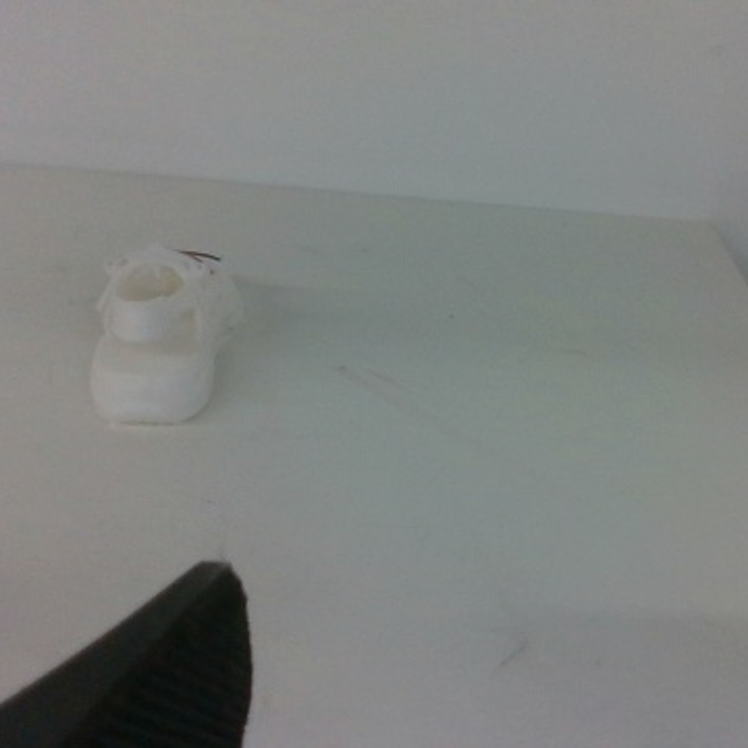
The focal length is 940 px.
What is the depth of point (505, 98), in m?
0.61
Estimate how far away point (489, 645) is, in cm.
32.0
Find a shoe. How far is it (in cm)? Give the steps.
Pixel: (161, 341)
Opposite edges: (156, 422), (175, 250)
Span in pixels = √((175 - 156)² + (422 - 250)²) = 173 px
Real span ≈ 7.6 cm
Depth = focal length · real span / span in pixels = 940 · 7.6 / 173 = 41.3 cm
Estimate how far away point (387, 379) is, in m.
0.45
